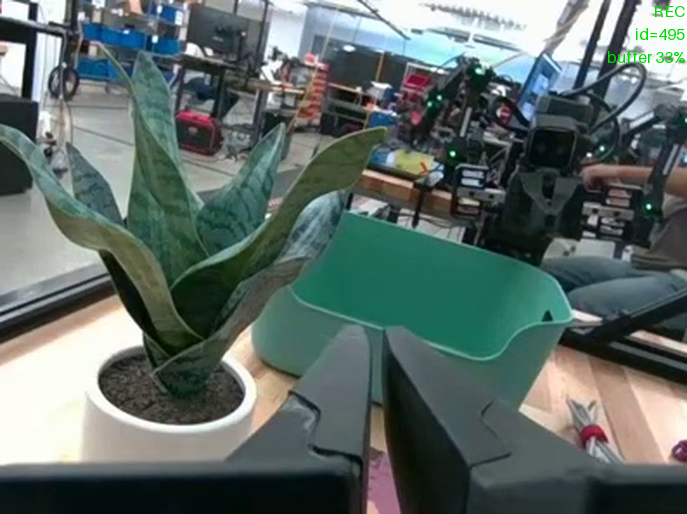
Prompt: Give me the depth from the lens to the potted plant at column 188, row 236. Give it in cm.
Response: 29.2 centimeters

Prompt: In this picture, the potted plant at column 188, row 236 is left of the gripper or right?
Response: left

